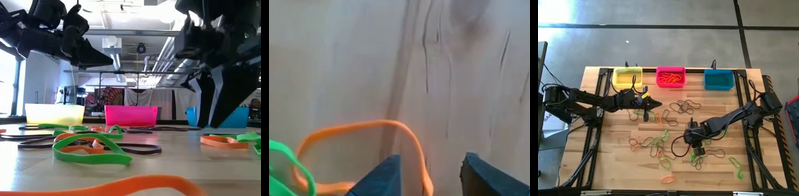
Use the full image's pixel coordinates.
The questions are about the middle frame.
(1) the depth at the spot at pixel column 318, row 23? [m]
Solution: It's roughly 0.139 m from the lens.
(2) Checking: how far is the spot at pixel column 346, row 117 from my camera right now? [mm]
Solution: Estimated at 132 mm.
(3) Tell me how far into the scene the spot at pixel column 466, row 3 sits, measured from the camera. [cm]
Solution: 13.4 cm from the camera.
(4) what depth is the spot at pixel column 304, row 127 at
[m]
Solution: Approximately 0.133 m.
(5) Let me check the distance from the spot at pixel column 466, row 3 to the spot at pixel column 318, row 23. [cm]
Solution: Around 7.1 cm.
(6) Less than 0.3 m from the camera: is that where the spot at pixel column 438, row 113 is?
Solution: yes
